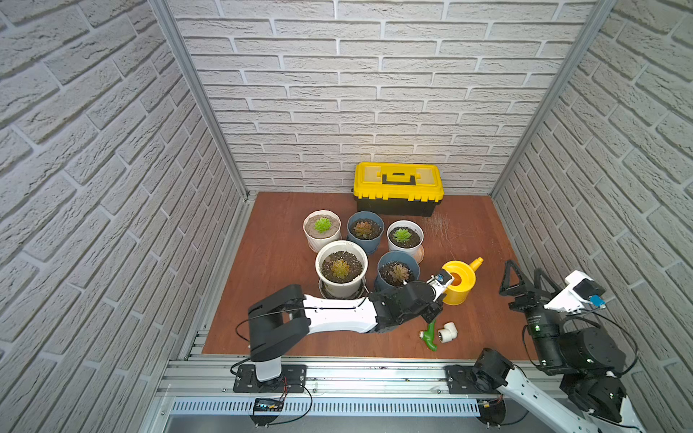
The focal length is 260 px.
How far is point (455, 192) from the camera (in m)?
1.258
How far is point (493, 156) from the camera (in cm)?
110.3
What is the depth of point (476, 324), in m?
0.860
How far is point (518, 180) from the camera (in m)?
1.092
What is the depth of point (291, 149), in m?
1.090
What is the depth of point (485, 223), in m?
1.123
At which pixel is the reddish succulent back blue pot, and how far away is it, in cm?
(362, 228), 96.4 cm
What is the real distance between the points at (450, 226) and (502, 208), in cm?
29.9
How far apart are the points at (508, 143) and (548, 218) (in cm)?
34.2
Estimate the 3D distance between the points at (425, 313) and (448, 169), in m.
0.702
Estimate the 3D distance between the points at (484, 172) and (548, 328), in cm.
81.4
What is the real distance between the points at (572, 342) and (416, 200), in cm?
66.8
